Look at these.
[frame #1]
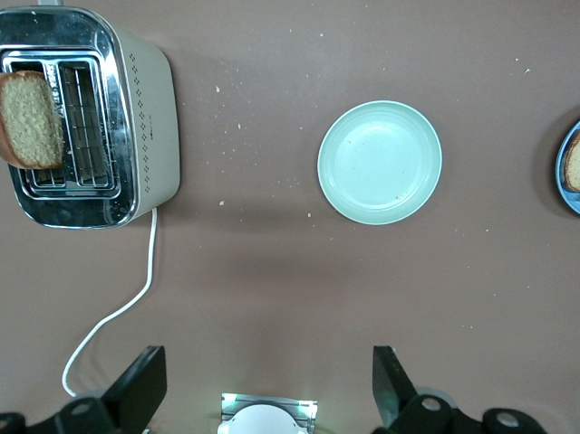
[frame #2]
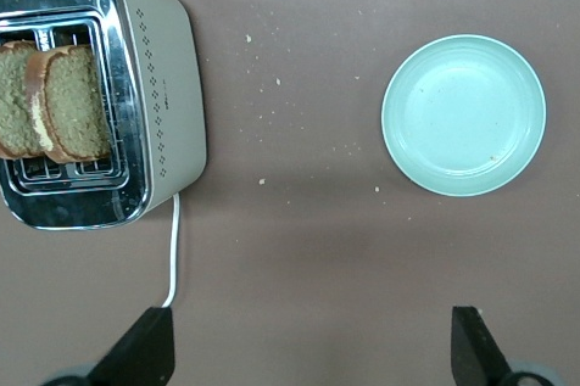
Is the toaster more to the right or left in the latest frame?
Left

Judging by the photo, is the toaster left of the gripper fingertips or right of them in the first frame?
Left

